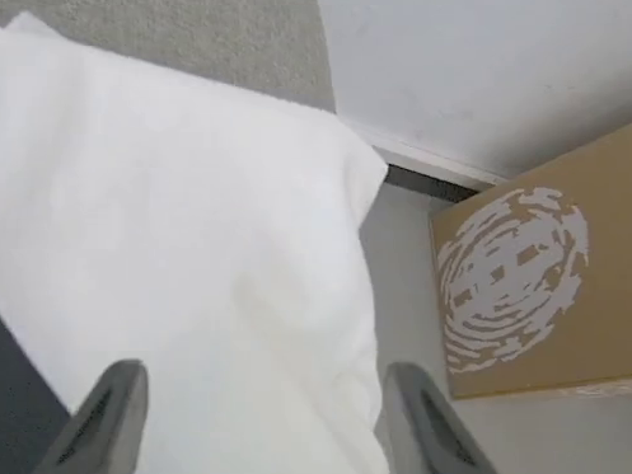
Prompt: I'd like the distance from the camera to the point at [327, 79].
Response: The camera is 12.0 in from the point at [327, 79].

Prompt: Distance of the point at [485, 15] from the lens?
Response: It's roughly 22.3 in from the lens.

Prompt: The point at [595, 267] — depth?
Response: Roughly 26.8 in.

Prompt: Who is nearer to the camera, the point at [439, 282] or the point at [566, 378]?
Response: It looks like the point at [566, 378] is nearer.

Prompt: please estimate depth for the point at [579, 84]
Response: Around 26.6 in.

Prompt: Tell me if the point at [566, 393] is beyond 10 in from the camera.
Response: yes

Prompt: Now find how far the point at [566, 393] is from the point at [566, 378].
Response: About 2.5 in apart.

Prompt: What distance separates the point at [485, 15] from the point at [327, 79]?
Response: approx 12.5 in

